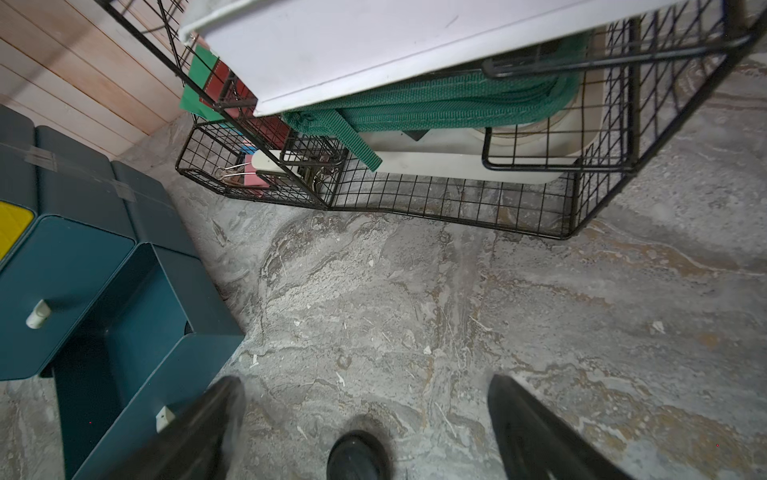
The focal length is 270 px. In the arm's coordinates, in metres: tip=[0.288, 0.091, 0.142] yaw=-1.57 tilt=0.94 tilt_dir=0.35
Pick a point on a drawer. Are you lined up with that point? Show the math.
Drawer: at (62, 265)
Going straight down, the gripper lands at: (442, 372)
Offset right in the image ≈ -0.332 m
Offset up in the image ≈ 0.083 m
Image right, in the arm's axes = (cos(yaw), sin(yaw)) = (cos(-1.57), sin(-1.57)) = (0.001, -1.000)
Image up, in the arm's axes = (-sin(yaw), cos(yaw)) = (1.000, 0.001)
Move = offset right × image right + offset up × image up = -0.332 × (0.001, -1.000) + 0.083 × (1.000, 0.001) = (0.083, 0.332) m
New position = tip + move = (0.288, 0.091) + (0.083, 0.332) = (0.371, 0.423) m
Distance to move = √(0.083² + 0.332²) = 0.342 m
Lined up (within 0.02 m)? 0.342 ≥ 0.02, so no
